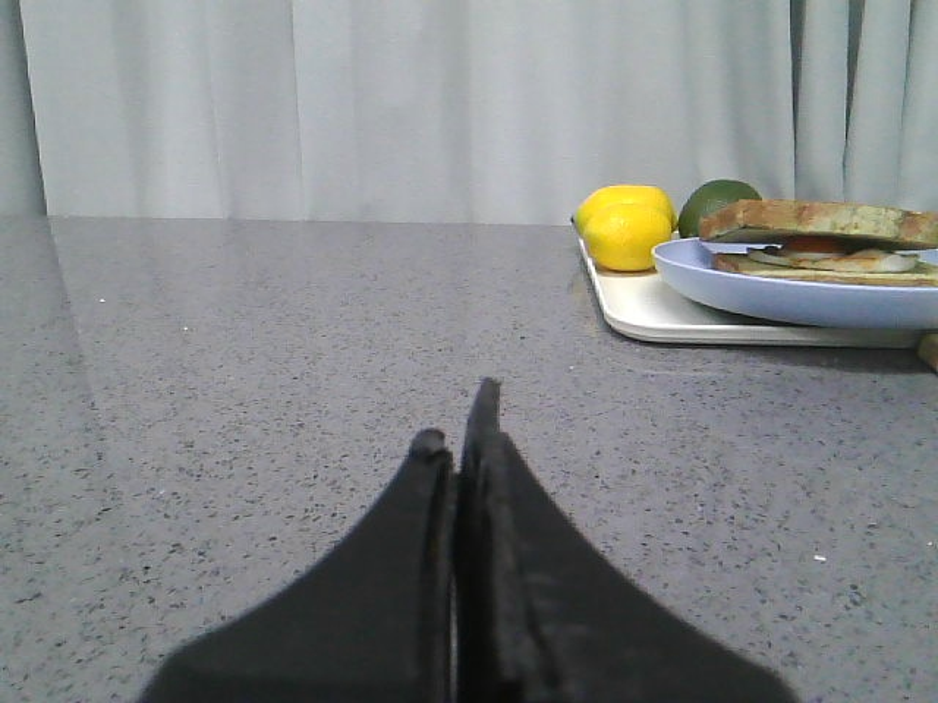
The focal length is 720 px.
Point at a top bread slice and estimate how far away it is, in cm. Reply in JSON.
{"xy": [820, 221], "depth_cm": 45.3}
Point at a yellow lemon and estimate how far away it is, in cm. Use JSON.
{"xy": [626, 227], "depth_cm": 56.9}
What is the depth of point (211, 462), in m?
0.319
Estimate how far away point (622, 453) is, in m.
0.323
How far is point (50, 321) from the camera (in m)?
0.493
